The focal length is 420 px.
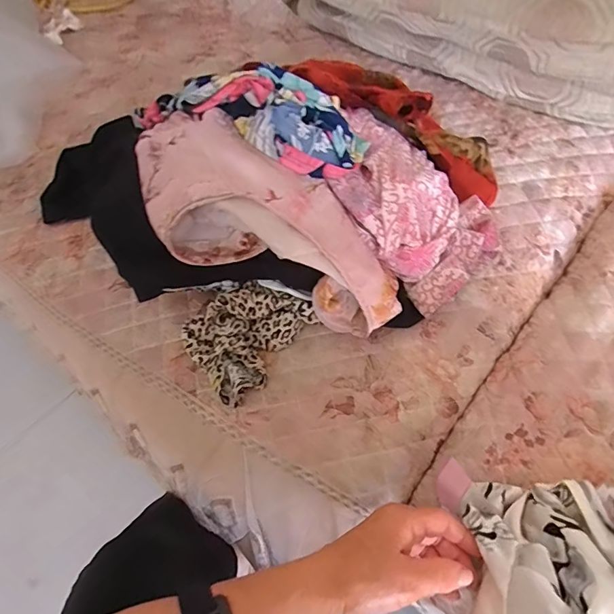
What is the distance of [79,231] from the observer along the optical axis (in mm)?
584

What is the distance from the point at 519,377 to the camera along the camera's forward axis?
1.493ft

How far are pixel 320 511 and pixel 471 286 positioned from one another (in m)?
0.30

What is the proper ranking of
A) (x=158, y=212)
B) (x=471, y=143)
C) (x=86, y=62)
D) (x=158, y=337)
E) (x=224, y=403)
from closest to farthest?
(x=158, y=212), (x=224, y=403), (x=158, y=337), (x=471, y=143), (x=86, y=62)

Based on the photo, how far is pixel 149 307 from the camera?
50.4 cm

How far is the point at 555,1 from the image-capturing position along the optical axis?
54.7 cm

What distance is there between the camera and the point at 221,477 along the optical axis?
41.8cm

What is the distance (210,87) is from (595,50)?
505mm

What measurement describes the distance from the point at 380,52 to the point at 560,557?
2.727 feet

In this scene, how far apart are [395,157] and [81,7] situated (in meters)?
0.99

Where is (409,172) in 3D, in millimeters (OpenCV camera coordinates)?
(108, -142, 443)

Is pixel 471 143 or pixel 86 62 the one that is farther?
pixel 86 62

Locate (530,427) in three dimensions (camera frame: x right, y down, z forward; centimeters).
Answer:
(22.3, 12.0, 41.9)

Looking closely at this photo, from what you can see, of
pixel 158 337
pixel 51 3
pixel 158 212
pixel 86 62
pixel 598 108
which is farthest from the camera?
pixel 51 3

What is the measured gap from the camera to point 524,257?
535 mm

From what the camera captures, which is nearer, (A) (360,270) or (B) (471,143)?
(A) (360,270)

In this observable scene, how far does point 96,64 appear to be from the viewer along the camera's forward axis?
82.5cm

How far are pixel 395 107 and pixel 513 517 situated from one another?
430 millimetres

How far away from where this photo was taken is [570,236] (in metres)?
0.57

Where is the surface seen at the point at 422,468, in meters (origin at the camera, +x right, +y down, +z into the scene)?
(0.119, 0.166, 0.432)

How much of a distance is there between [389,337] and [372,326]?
57 millimetres

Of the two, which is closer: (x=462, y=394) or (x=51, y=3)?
(x=462, y=394)

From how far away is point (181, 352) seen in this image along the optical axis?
1.529 feet
